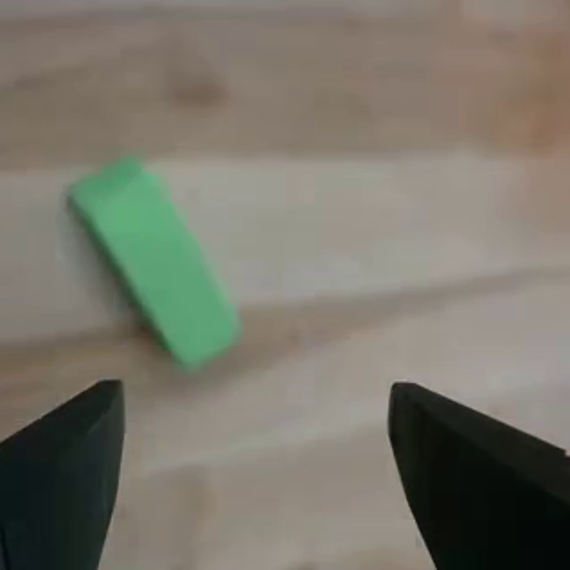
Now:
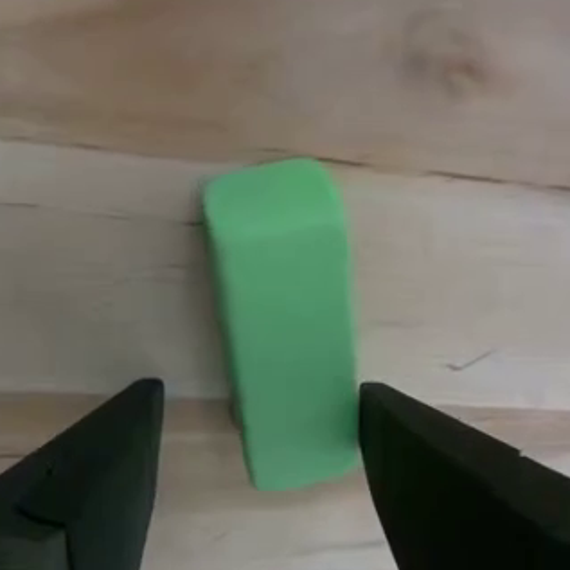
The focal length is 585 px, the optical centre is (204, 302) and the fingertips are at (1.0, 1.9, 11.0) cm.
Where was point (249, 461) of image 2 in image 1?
[170, 348]
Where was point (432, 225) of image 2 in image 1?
[216, 188]
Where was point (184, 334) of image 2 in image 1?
[85, 283]
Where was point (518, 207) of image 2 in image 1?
[265, 168]
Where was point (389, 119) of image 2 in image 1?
[170, 128]
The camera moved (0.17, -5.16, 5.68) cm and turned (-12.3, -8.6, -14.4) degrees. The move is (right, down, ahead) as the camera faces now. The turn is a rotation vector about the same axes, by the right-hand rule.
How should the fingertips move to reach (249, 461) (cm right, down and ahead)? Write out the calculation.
Same point in image 1: (170, 348)
Lens distortion: small
With the camera's turn undone = (170, 348) rotated by (12.3, 8.6, 14.4) degrees = (263, 224)
Disparity in y = 224 − 461 = -237 px
Pixels from centre = 224 − 302 = -78 px
Depth = (focal length × move down − pixels from centre × move ahead) / disparity = (585 × (-5.16) − (-78) × 5.68) / (-237) = (-3018.6 − (-443.04)) / (-237) = -2575.56 / (-237) = 10.9 cm
Right of the camera = (x − centre x) × depth / focal length = (249 − 204) × 10.9 / 585 = 0.8 cm
Down from the camera = (y − centre y) × depth / focal length = (461 − 302) × 10.9 / 585 = 3.0 cm
Offset = (right, down, depth) − fingertips = (0.8, 3.0, 10.9) − (1.0, 1.9, 11.0) = (-0.2, 1.1, -0.1) cm
Would closing now pinch that exact spot? yes
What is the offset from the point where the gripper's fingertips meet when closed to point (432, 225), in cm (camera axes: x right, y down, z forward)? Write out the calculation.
Same point in image 1: (216, 188)
Lens distortion: small
With the camera's turn undone = (216, 188) rotated by (12.3, 8.6, 14.4) degrees = (355, 66)
Disparity in y = 66 − 225 = -159 px
Pixels from centre = 66 − 302 = -236 px
Depth = (focal length × move down − pixels from centre × move ahead) / disparity = (585 × (-5.16) − (-236) × 5.68) / (-159) = (-3018.6 − (-1340.48)) / (-159) = -1678.12 / (-159) = 10.6 cm
Right of the camera = (x − centre x) × depth / focal length = (432 − 204) × 10.6 / 585 = 4.1 cm
Down from the camera = (y − centre y) × depth / focal length = (225 − 302) × 10.6 / 585 = -1.4 cm
Offset = (right, down, depth) − fingertips = (4.1, -1.4, 10.6) − (1.0, 1.9, 11.0) = (3.1, -3.3, -0.4) cm
Would closing now pinch that exact spot? no
